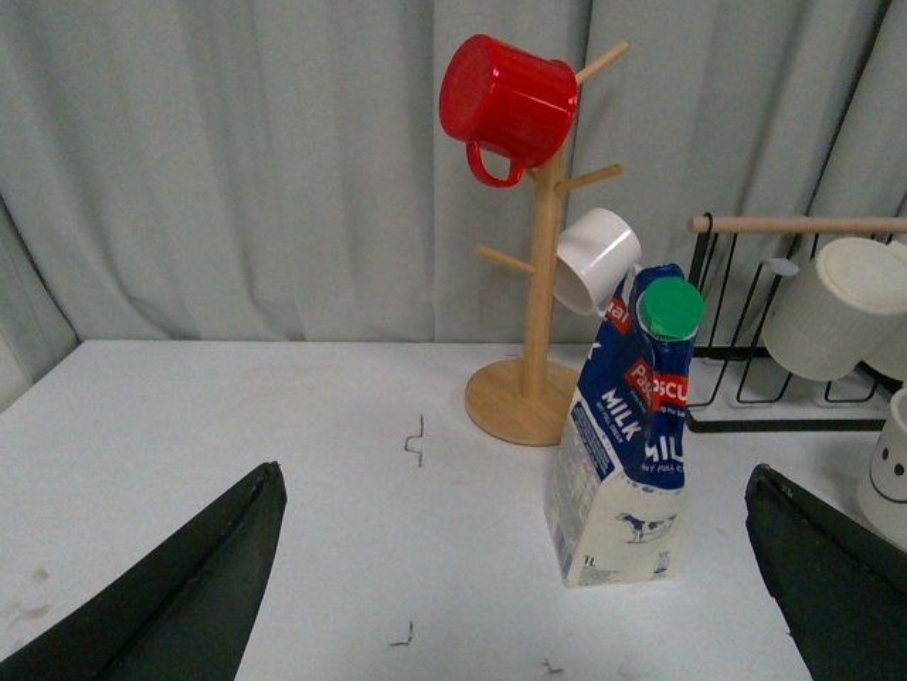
From the camera's spot, on which side of the cup should I tell someone to look for the green cap @ (672,305), right or left? -> right
Suppose the robot is aiming for the green cap @ (672,305) but is positioned above the cup by mistake. To fix this, should it move left or right? -> right
If fog creeps into the image from the top edge, which of the green cap @ (672,305) or the cup is swallowed first? -> the cup
